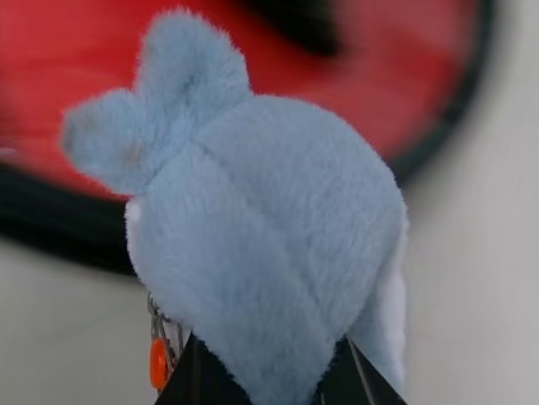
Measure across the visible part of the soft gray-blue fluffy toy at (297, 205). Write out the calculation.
Physical span ~ 4.3 cm
Opposite edges: (153, 297), (378, 155)
Span in the image = sqrt((378 - 153)**2 + (297 - 155)**2) = 266 px
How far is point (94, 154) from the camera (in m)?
0.080
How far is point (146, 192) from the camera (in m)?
0.079
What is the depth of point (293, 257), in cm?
7.0
